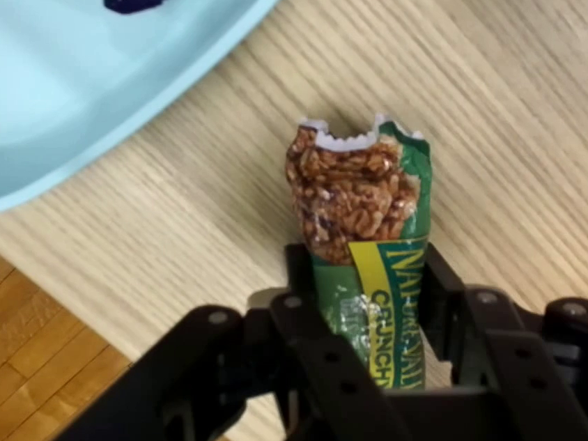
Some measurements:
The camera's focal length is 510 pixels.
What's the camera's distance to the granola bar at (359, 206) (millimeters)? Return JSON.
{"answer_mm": 146}
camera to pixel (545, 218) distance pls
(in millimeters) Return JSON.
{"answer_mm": 175}
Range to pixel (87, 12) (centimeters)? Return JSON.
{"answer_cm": 15.5}
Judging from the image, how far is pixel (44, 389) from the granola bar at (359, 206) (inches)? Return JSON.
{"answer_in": 47.4}
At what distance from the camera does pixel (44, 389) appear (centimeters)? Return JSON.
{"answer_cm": 112.5}
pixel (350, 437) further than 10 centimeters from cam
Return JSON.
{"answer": false}
